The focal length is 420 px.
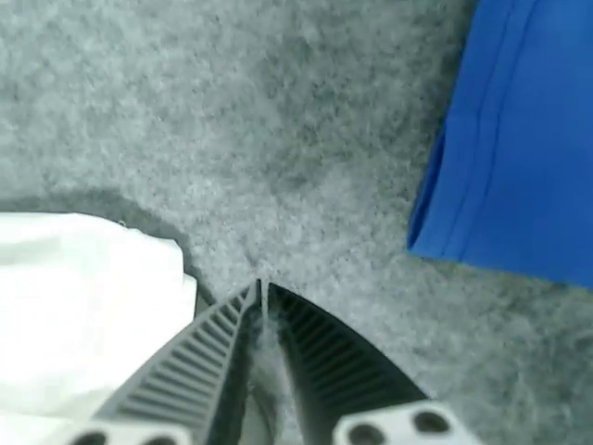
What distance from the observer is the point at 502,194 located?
0.153m

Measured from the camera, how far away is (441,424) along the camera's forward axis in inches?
2.87

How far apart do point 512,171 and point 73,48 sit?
165 mm

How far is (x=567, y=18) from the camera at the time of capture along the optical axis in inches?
5.50

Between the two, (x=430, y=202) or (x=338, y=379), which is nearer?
(x=338, y=379)

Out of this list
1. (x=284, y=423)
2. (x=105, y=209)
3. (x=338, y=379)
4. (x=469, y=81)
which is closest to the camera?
(x=338, y=379)

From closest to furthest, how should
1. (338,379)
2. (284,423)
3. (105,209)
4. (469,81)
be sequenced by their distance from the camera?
1. (338,379)
2. (469,81)
3. (105,209)
4. (284,423)

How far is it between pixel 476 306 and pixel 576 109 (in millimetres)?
82

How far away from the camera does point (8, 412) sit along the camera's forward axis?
14.5cm

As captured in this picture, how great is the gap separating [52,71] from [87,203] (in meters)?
0.050

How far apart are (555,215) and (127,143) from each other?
0.162 m

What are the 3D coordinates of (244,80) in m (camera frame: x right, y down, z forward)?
(-0.018, -0.052, 0.152)

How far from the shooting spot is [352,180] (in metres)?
0.160

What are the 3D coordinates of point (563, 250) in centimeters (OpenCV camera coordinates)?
(10.1, 1.0, 15.8)

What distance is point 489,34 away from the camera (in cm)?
14.1

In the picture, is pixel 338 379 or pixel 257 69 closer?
pixel 338 379

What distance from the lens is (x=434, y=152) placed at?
15.4 centimetres

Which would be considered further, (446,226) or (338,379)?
(446,226)

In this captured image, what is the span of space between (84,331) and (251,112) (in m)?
0.102

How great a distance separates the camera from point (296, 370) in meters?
0.097

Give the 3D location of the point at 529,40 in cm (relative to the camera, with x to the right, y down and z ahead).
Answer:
(7.9, -6.2, 14.1)

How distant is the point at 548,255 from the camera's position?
0.158 meters
